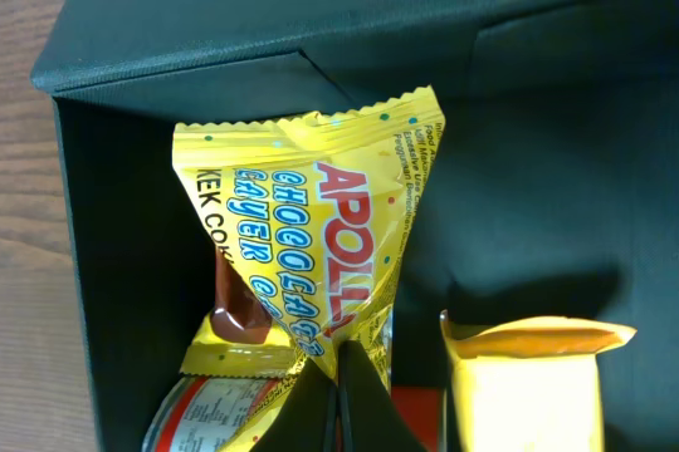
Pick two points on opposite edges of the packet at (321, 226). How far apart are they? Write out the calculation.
True span: about 4.9 cm
Opposite edges: (305, 115), (339, 345)
Span in pixels = sqrt((339 - 305)^2 + (345 - 115)^2) = 232 px
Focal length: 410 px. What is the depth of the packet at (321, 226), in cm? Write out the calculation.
Depth = focal length * true span / span in pixels = 410 * 4.9 / 232 = 8.7 cm
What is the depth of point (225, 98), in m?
0.133
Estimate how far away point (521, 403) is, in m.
0.137
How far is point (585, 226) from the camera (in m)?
0.151
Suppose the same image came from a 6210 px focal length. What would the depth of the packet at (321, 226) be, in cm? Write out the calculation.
Depth = focal length * true span / span in pixels = 6210 * 4.9 / 232 = 131.2 cm
